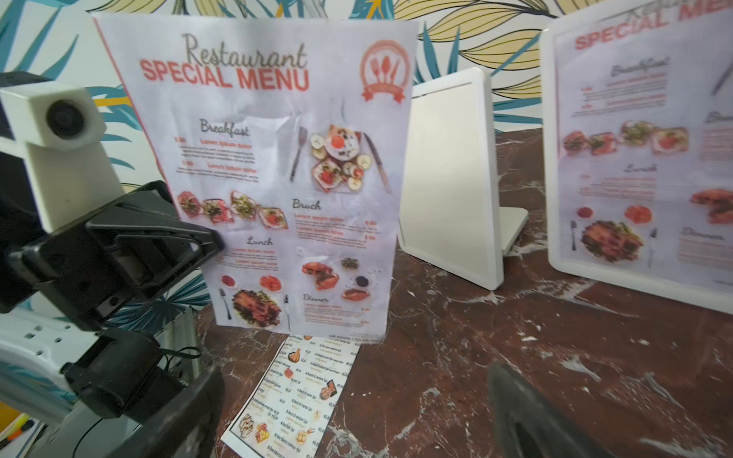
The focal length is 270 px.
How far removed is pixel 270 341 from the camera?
0.433 metres

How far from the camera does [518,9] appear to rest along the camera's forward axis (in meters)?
0.469

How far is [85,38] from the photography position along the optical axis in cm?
49.2

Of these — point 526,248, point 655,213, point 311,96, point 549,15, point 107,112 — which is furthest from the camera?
point 107,112

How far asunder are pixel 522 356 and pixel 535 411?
215mm

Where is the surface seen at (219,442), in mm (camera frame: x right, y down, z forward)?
(-187, 253, 332)

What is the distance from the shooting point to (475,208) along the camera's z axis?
290 mm

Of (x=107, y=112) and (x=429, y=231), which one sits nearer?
(x=429, y=231)

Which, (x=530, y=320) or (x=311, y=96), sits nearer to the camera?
(x=311, y=96)

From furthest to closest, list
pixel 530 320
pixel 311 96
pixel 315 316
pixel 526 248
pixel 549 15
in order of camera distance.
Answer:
pixel 549 15
pixel 526 248
pixel 530 320
pixel 315 316
pixel 311 96

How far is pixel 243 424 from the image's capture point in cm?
33.9

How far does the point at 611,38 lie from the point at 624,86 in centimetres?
3.3

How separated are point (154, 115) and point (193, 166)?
0.029m

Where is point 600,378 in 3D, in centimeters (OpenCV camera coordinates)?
(18.5, 11.0, 22.1)

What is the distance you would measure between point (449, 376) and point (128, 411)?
0.422 metres

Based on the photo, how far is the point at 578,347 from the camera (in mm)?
242

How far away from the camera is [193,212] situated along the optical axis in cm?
16.6

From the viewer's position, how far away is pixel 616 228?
24.3cm

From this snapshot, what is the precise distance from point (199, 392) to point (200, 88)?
0.402 ft

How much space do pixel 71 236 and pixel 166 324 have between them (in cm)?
63.8

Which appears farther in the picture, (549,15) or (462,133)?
(549,15)

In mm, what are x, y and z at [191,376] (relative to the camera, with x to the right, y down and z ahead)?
(-309, 241, 457)

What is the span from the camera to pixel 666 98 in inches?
7.33
